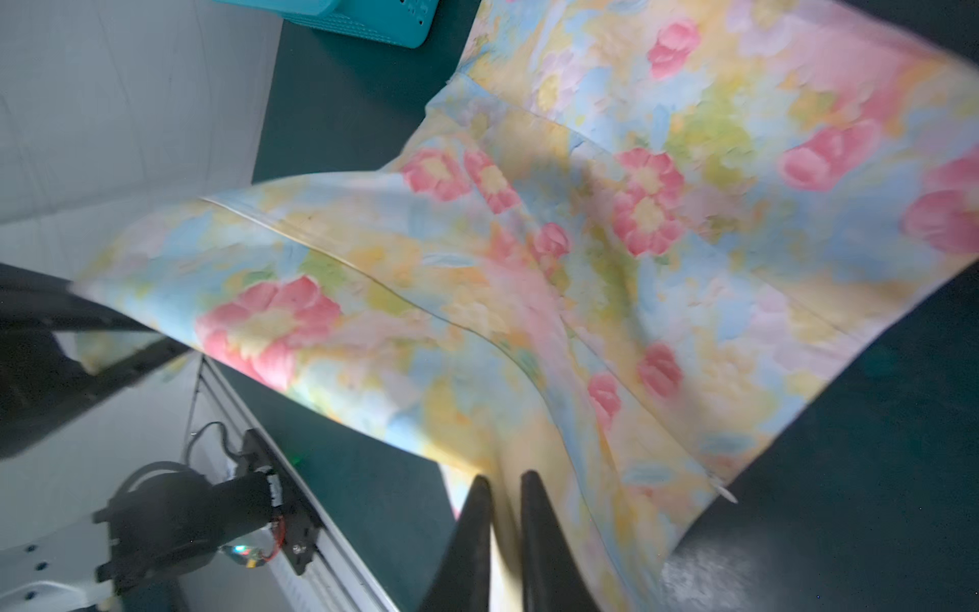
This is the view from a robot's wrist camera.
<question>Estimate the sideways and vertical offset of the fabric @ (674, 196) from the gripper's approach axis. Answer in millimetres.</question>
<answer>right by 110 millimetres; up by 45 millimetres</answer>
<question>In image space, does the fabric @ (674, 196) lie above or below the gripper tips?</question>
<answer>above</answer>
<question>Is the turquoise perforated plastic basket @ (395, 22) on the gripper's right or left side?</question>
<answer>left</answer>
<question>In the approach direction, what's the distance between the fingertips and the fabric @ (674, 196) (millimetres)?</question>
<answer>151 millimetres</answer>
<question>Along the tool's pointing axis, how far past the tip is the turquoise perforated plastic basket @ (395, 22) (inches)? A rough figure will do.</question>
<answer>13 inches</answer>
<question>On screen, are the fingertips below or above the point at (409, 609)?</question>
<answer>above</answer>
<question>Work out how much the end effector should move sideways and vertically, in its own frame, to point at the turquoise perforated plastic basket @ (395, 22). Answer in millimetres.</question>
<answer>left by 90 millimetres; up by 157 millimetres</answer>
